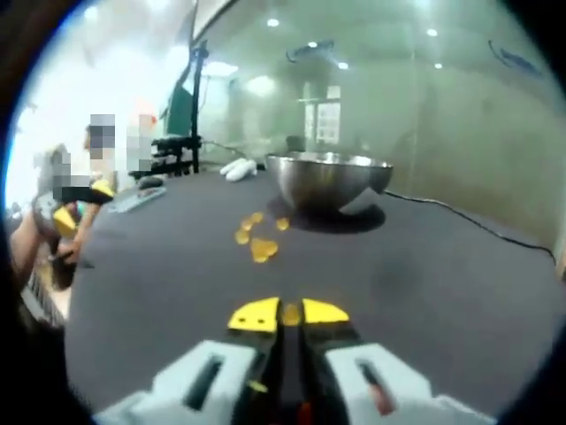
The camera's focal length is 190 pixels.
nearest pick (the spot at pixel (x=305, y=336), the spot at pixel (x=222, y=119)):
the spot at pixel (x=305, y=336)
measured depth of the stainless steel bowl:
193 millimeters
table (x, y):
(x=424, y=266)
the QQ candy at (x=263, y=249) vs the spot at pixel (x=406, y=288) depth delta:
58 millimeters
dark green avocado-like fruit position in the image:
no dark green avocado-like fruit visible
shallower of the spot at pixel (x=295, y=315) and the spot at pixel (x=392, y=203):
the spot at pixel (x=295, y=315)
